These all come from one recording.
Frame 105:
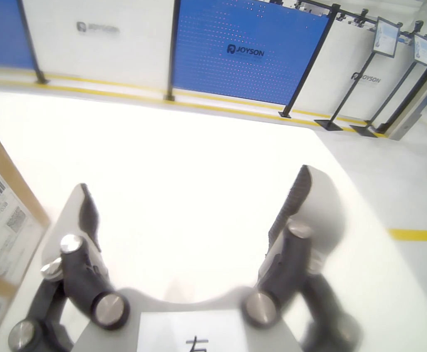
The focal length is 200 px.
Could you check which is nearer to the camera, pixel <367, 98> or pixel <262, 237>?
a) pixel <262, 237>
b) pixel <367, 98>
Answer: a) pixel <262, 237>
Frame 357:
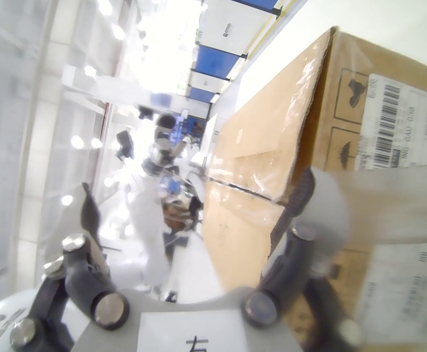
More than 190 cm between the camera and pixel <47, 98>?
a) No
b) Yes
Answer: b) Yes
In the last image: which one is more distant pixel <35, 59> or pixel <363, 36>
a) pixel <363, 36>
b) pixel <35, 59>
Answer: b) pixel <35, 59>
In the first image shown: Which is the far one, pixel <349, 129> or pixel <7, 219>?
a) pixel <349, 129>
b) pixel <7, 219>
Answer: a) pixel <349, 129>
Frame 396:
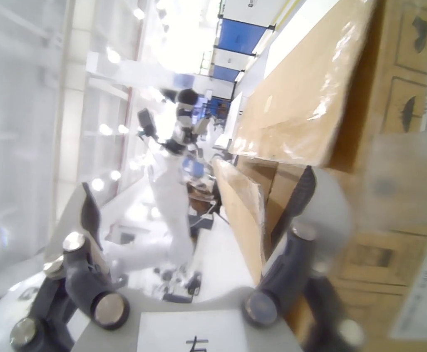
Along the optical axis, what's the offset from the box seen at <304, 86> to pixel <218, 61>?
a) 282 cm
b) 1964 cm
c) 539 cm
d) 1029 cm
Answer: c) 539 cm
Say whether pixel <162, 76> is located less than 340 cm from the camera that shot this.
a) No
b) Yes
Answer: a) No
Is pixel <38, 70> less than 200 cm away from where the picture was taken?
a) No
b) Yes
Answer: a) No
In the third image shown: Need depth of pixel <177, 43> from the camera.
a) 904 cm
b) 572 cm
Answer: b) 572 cm
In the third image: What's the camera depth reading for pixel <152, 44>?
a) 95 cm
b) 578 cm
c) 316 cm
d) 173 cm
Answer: b) 578 cm
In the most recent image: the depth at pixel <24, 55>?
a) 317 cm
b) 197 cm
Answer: a) 317 cm
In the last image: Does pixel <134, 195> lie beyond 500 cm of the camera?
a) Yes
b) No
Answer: a) Yes
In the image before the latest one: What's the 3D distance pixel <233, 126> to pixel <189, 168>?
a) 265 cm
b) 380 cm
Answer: a) 265 cm
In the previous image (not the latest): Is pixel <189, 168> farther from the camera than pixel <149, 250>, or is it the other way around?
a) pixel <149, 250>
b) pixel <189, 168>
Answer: b) pixel <189, 168>
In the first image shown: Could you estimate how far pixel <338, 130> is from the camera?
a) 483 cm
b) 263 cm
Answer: b) 263 cm
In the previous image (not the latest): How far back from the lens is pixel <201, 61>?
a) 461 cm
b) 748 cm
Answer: a) 461 cm
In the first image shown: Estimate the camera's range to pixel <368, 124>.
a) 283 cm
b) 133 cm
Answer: a) 283 cm
